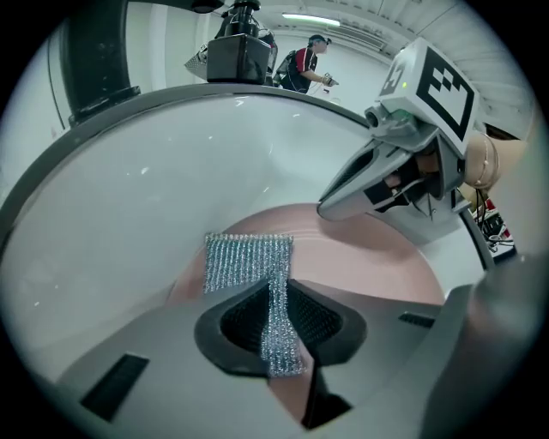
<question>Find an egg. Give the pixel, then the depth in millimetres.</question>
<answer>This image doesn't seem to have an egg in it.</answer>
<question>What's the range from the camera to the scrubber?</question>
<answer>Roughly 125 mm from the viewpoint.</answer>
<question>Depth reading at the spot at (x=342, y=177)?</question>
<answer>Roughly 127 mm.</answer>
